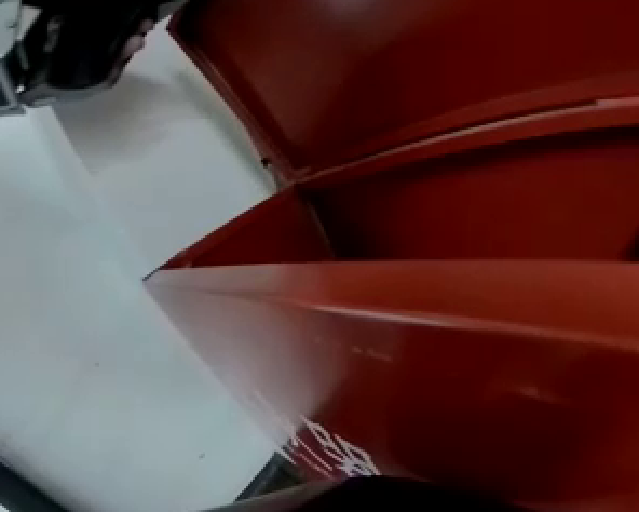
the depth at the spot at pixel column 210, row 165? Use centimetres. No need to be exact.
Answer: 39 cm
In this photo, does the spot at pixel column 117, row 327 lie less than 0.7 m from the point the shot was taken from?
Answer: yes
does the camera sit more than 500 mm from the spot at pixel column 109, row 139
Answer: no
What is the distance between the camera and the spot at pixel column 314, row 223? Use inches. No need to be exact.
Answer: 14 in
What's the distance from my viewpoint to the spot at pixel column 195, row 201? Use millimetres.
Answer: 396 mm
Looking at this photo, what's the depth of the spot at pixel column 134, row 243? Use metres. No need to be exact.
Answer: 0.38 m
